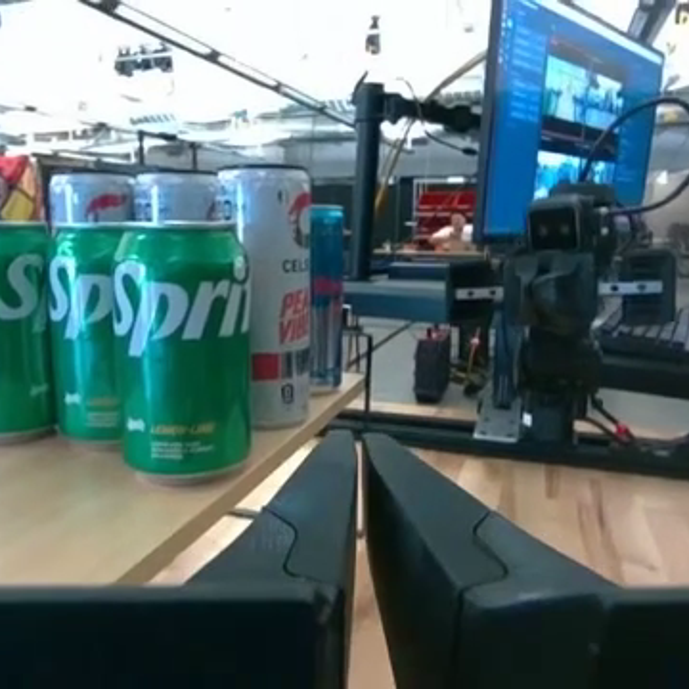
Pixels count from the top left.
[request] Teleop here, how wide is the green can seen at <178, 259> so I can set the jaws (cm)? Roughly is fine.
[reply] 6cm
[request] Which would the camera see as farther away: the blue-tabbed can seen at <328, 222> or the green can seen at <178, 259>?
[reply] The blue-tabbed can
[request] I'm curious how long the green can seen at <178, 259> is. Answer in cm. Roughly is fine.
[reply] 12cm
